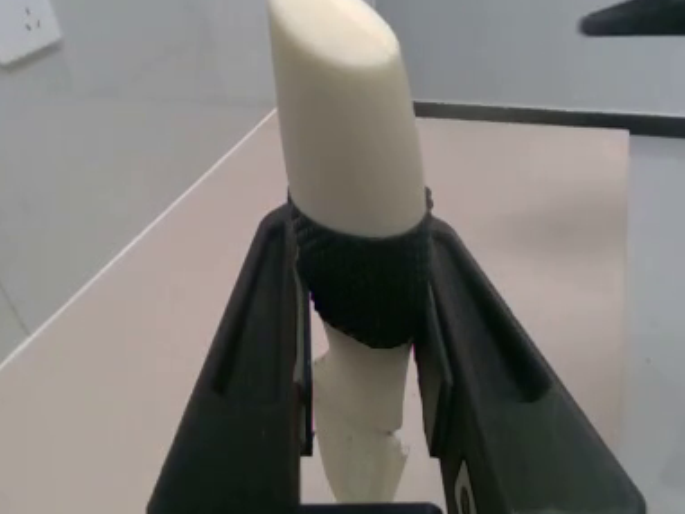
> is the knife handle at column 342, row 106 further away than 10 cm from cam
True or false?
false
> Which one is farther, camera-wise: point column 87, row 425 or point column 534, row 225?
point column 534, row 225
> How far away does point column 20, row 455 sit from the point where this was shot?
53.3 cm
> Which sits further from the lens, point column 187, row 63 or point column 44, row 320?
point column 187, row 63
